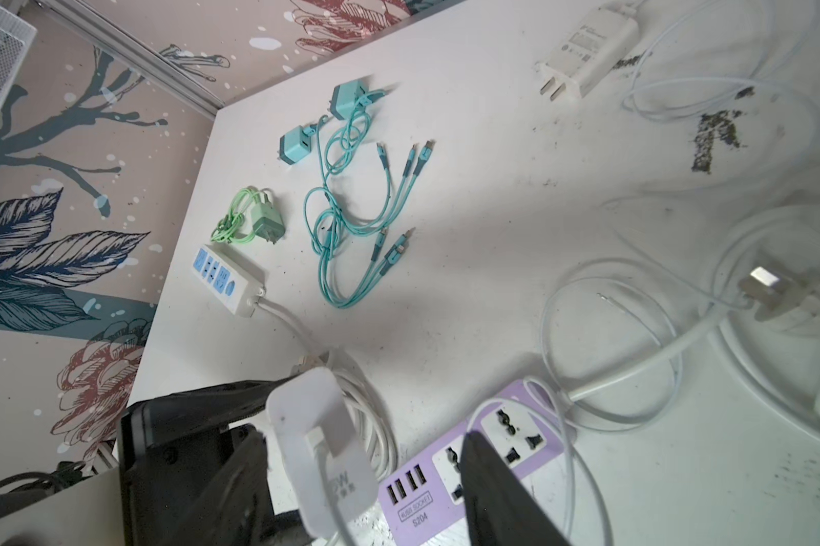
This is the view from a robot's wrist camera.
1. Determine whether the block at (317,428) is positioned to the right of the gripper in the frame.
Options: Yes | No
No
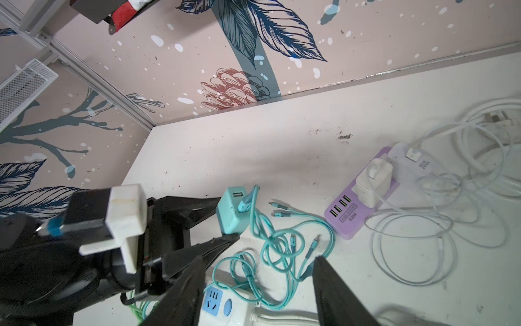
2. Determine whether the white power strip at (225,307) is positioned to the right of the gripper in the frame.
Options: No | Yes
No
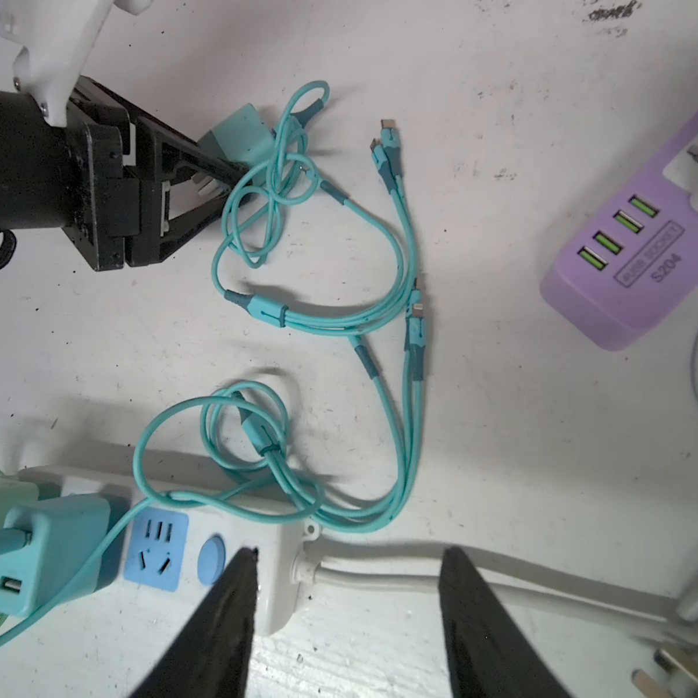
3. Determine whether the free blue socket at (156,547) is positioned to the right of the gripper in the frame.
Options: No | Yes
No
